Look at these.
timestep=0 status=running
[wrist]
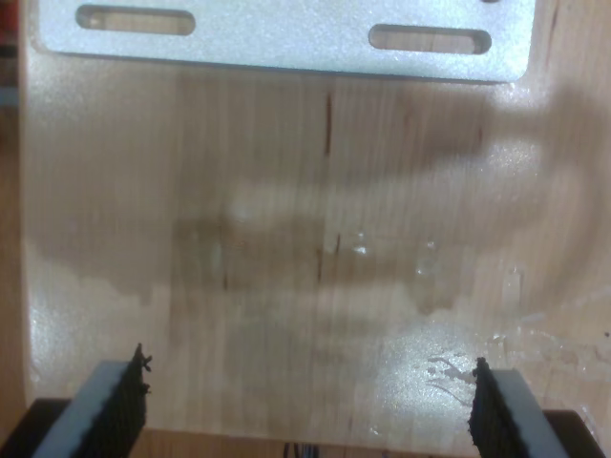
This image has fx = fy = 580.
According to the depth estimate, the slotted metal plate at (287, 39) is 16.5 centimeters from the camera.
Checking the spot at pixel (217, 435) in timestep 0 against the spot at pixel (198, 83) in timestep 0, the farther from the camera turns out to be the spot at pixel (217, 435) in timestep 0.
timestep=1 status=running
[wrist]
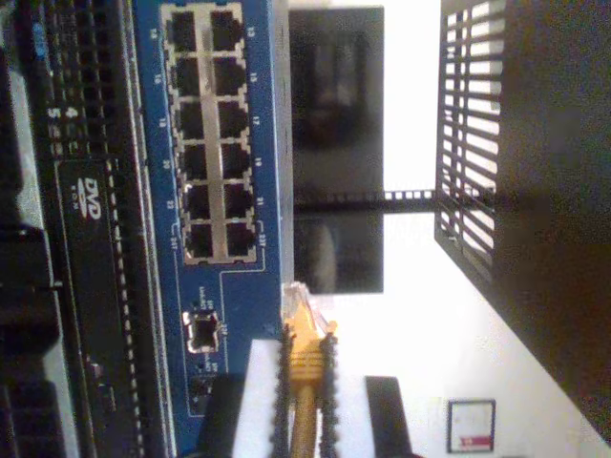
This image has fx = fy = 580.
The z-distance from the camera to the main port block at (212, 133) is 19.9 centimeters.
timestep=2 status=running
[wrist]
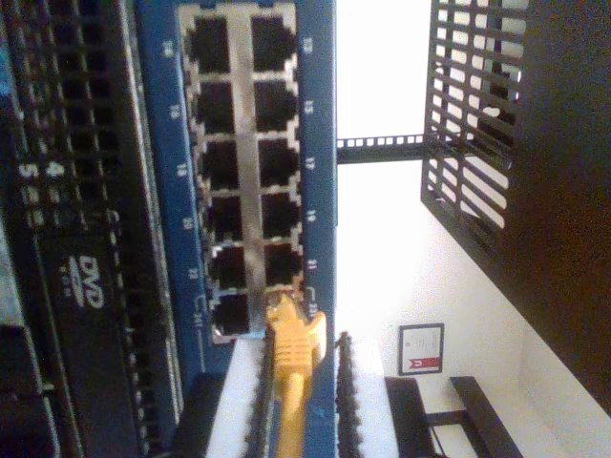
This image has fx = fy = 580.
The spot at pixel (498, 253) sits 43.2 centimeters from the camera.
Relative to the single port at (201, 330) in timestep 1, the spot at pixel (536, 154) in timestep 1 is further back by 14.8 centimeters.
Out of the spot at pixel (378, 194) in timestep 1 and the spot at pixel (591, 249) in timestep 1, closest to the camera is the spot at pixel (591, 249) in timestep 1.
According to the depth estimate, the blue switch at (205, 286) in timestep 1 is 21.3 centimeters from the camera.
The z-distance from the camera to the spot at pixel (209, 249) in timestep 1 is 21.0 centimeters.
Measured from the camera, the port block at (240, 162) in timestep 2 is 14.3 centimeters away.
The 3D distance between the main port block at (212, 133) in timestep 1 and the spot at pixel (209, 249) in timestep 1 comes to 4.2 centimeters.
